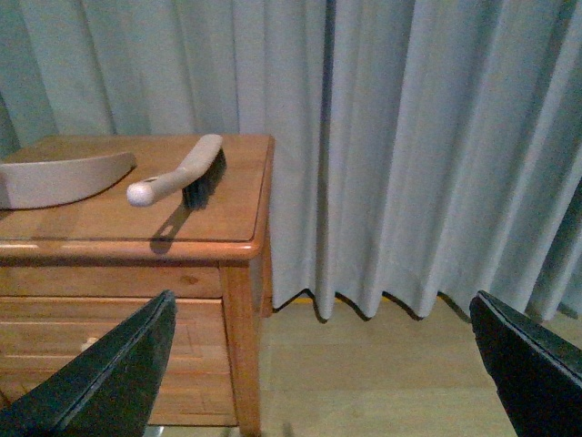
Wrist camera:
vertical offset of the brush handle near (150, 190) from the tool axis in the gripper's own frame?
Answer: 0.068 m down
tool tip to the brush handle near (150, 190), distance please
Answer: approximately 0.267 m
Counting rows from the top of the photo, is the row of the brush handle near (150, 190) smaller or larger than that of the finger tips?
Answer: smaller
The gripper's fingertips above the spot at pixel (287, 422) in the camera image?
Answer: yes
